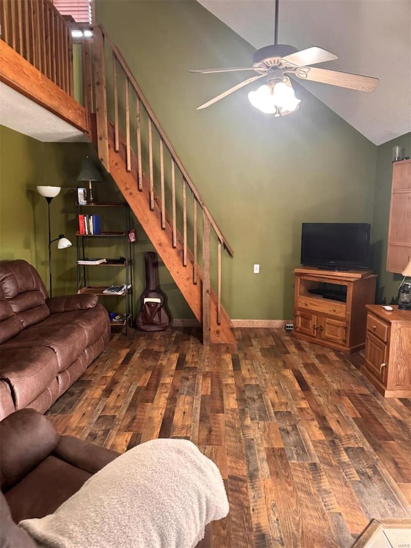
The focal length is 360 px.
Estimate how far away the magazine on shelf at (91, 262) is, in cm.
430.5
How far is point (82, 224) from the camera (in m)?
4.305
